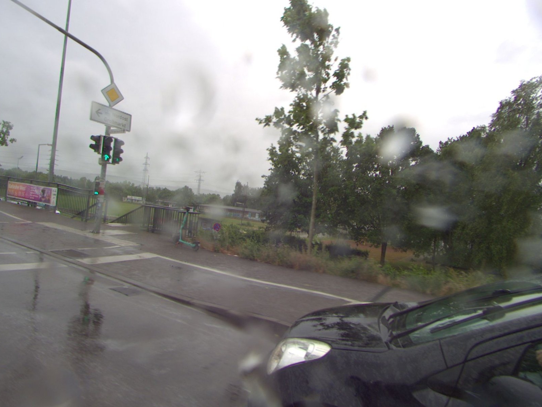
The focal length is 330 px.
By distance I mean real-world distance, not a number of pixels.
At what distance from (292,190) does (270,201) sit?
2883 mm

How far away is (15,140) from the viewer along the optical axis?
22494 millimetres

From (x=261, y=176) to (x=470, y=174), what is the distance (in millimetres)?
21776

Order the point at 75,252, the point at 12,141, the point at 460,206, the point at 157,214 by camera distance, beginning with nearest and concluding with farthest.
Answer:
1. the point at 75,252
2. the point at 157,214
3. the point at 12,141
4. the point at 460,206

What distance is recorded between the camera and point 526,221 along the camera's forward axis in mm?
30334

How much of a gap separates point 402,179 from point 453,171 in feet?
16.1

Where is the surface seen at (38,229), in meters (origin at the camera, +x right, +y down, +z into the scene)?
(-7.61, 0.80, 10.57)

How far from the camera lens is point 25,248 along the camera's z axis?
7542 millimetres

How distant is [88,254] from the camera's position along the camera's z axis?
765cm

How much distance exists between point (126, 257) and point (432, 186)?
3428 centimetres

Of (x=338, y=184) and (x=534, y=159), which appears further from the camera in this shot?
(x=338, y=184)

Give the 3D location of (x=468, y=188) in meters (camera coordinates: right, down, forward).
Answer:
(17.44, -1.30, 30.57)

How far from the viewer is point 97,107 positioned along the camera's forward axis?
10.6 metres

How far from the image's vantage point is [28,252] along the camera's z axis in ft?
23.4

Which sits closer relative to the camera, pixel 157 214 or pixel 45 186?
pixel 157 214

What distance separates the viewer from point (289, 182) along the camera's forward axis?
3681cm

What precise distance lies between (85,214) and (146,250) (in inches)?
249

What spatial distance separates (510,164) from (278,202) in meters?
21.0

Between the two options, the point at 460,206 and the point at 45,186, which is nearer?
the point at 45,186

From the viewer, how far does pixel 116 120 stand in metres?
11.2

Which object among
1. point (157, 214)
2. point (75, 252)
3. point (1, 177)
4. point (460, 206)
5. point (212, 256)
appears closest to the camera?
point (75, 252)

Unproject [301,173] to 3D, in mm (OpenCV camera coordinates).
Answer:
(3611, -3495, 40752)

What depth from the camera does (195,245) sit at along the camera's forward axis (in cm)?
971
